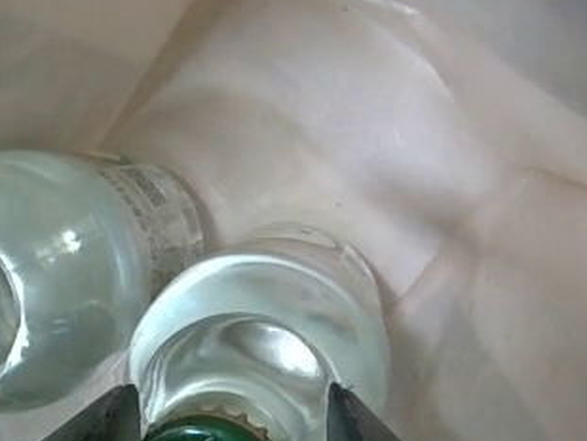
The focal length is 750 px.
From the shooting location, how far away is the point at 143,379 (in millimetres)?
155

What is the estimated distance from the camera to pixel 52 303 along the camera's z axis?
0.16 m

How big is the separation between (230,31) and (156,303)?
13.1 cm

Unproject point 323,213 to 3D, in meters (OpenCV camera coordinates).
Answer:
(0.011, -0.002, 0.275)

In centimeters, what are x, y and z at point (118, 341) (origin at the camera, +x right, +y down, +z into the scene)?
(-4.3, 3.0, 18.1)

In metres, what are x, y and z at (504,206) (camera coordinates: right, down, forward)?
(0.067, -0.004, 0.246)

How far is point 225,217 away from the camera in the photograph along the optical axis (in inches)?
10.98

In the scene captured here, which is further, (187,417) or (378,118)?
(378,118)

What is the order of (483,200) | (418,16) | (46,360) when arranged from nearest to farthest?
(46,360)
(418,16)
(483,200)

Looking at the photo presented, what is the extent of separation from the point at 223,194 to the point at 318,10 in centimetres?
7.2

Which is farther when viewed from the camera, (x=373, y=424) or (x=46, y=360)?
(x=46, y=360)

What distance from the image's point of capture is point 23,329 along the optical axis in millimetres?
152

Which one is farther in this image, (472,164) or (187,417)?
(472,164)

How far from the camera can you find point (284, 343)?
0.16 metres

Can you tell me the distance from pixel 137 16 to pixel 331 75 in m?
0.07

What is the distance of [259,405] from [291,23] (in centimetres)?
17.0

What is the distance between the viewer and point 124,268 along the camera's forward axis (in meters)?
0.18

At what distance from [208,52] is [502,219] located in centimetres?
11.7

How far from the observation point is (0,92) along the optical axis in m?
0.19

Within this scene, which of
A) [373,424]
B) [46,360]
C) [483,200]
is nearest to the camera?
[373,424]

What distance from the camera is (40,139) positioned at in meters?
0.23

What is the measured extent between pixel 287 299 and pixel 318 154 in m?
0.12

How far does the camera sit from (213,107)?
276 millimetres
